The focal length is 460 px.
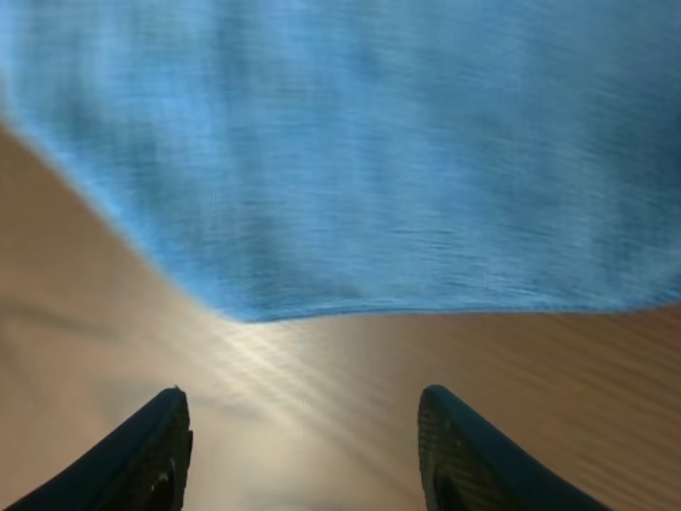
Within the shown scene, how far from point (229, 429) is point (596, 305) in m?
0.17

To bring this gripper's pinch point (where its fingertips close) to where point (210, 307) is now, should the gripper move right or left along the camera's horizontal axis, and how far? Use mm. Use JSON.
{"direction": "left", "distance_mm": 51}

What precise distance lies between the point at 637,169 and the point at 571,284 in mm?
43

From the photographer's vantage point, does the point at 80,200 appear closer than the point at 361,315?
No

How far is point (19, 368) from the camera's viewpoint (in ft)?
0.84

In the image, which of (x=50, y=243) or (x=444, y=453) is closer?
(x=444, y=453)

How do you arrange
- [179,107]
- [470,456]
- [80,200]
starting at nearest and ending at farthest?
[470,456]
[179,107]
[80,200]

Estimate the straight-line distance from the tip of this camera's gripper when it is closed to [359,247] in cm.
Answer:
10.3

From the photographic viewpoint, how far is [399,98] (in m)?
0.17

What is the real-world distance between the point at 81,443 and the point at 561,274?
0.866ft

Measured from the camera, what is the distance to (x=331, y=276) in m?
0.19

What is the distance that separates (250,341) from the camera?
0.692 feet

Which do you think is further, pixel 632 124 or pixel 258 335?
pixel 258 335

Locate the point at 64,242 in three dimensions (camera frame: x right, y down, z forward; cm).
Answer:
(-14.5, -0.7, 22.9)

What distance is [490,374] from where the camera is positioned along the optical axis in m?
0.19

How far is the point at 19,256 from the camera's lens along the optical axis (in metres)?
0.24

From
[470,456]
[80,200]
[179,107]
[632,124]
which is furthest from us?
[80,200]

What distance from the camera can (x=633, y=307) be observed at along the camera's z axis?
0.550 ft

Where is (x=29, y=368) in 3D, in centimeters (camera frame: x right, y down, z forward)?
(-18.3, 6.7, 25.4)

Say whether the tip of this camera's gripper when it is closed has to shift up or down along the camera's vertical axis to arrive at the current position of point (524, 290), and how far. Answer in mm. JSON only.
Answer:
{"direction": "up", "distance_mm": 22}

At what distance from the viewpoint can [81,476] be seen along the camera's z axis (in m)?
0.06

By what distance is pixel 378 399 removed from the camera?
0.20 m

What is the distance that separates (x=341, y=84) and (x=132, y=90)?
9.5 cm

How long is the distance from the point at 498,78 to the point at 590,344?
0.10 metres

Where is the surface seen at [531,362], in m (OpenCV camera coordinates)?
(0.072, 0.041, 0.182)

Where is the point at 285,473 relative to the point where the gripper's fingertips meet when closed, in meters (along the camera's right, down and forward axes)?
(-0.017, 0.070, 0.125)
